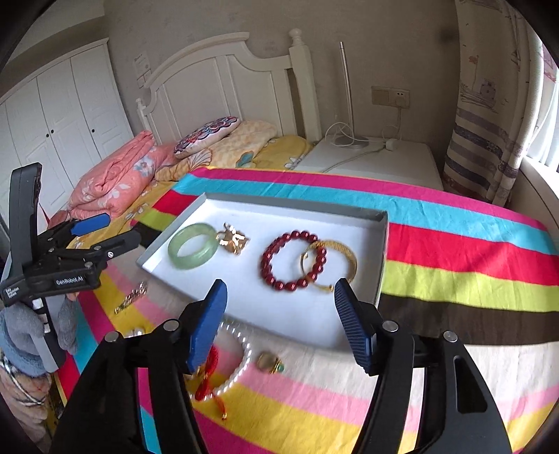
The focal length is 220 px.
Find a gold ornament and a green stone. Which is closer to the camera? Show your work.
Gold ornament: at (233, 241), depth ≈ 27.1 cm
Green stone: at (271, 363), depth ≈ 16.2 cm
Comparison: 16.2 < 27.1
Closer: green stone
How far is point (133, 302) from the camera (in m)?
0.237
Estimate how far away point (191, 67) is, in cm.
95.1
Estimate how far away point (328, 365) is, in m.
0.152
